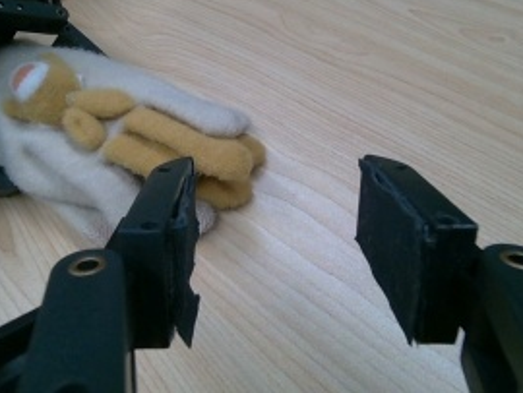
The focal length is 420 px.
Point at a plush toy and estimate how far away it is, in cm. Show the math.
Location: (74, 119)
Edge pixels: (62, 214), (125, 64)
Size in the image = √((125 − 62)² + (214 − 64)²) = 163 px
Real size ≈ 8.6 cm
Distance = focal length × real size ÷ size in the image = 420 × 8.6 ÷ 163 = 22.2 cm
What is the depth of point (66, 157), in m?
0.205
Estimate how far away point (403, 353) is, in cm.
16.1
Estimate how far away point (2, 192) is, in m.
0.223
